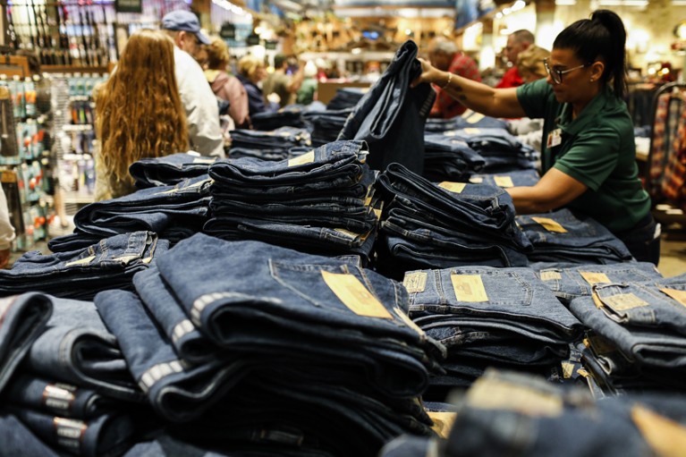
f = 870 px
Input: In the real world, how long is the eyeglasses near (558, 71)?
a) 0.40 metres b) 0.08 metres c) 0.24 metres d) 0.14 metres
Output: d)
Input: Give your best guess for how wide the woman employee is.
a) 1.51 metres b) 2.74 metres c) 0.83 metres d) 0.46 metres
Output: d)
Input: Looking at the stack of folded jeans near (489, 320), how wide is it?
a) 0.26 metres b) 0.39 metres c) 0.57 metres
Output: a)
Input: How do the stack of folded jeans near (489, 320) and the eyeglasses near (558, 71) compare, which is closer to the camera?
a) the stack of folded jeans b) the eyeglasses
Output: a)
Input: How far into the scene is the man wearing baseball cap near (194, 83), counting from the camera?
a) 1.60 metres b) 3.50 metres
Output: b)
